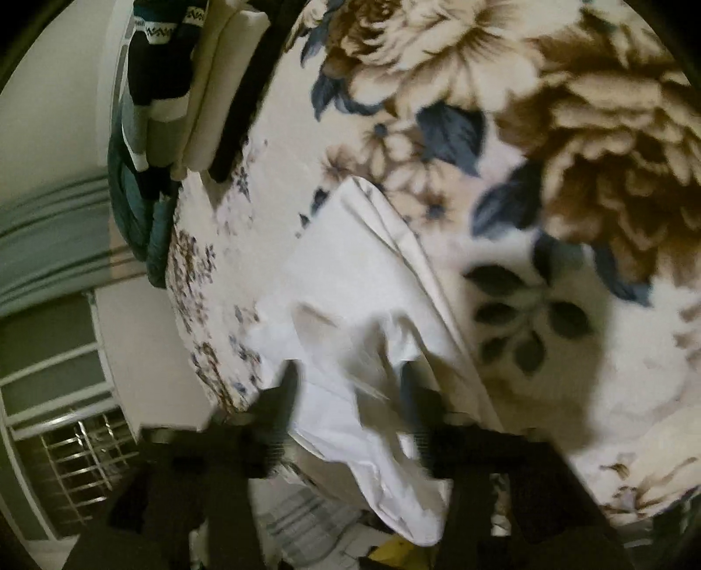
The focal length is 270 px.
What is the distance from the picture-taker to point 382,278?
16.4cm

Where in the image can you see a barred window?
(75, 447)

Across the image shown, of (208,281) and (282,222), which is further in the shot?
(208,281)

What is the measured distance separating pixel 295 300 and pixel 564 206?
0.726ft

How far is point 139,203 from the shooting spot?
642 mm

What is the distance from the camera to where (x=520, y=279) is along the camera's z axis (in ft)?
0.39

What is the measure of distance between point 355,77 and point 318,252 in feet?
0.47

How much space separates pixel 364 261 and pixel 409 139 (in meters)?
0.08

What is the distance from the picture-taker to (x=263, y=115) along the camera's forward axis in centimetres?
24.2

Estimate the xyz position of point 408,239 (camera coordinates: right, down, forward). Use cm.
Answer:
(3.9, -3.3, 15.9)

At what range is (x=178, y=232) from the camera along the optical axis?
0.69 m

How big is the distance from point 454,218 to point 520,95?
83 mm

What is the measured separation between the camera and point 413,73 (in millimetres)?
123

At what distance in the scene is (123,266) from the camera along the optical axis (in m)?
1.17

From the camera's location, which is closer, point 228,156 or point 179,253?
point 228,156

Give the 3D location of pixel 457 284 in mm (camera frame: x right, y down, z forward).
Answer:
(65, -5, 146)

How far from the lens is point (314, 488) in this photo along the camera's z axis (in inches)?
18.23
